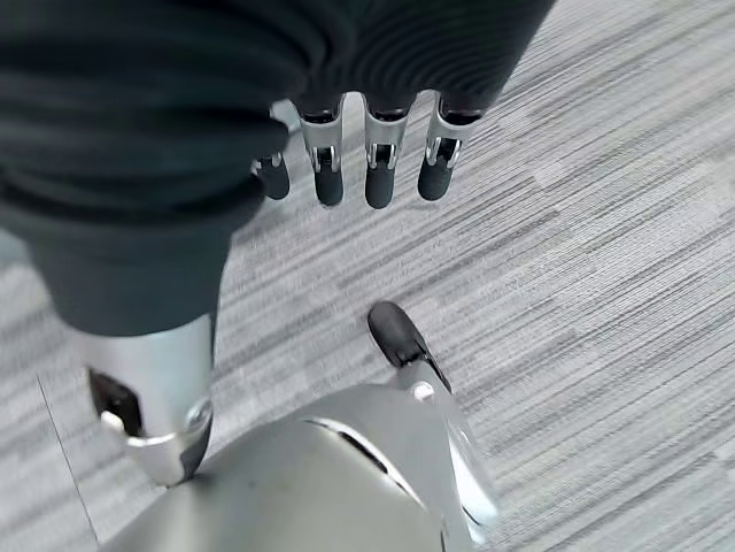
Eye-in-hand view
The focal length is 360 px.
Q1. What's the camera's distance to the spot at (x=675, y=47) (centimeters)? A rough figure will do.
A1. 60 cm

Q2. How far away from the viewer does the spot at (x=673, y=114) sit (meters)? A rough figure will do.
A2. 0.59 m

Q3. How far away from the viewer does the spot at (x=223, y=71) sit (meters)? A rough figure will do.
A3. 0.05 m

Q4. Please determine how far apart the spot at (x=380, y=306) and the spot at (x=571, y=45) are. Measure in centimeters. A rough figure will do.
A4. 56 cm

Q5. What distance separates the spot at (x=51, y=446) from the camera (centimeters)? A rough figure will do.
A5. 60 cm

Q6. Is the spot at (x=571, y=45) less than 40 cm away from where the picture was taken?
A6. no

